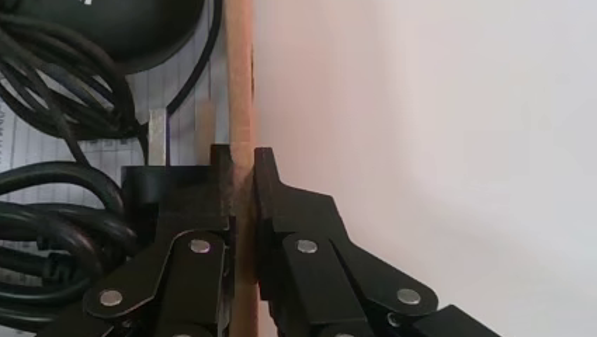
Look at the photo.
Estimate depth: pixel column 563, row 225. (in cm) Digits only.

22.3

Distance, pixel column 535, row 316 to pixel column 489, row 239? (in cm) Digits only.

2.9

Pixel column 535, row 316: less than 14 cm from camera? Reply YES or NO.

NO

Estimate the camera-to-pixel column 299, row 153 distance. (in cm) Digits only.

23.8

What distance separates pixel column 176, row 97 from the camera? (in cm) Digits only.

21.8

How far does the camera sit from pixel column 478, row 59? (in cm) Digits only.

23.6

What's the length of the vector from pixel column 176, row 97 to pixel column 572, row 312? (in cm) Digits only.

15.3

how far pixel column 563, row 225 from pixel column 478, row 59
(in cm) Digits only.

6.5

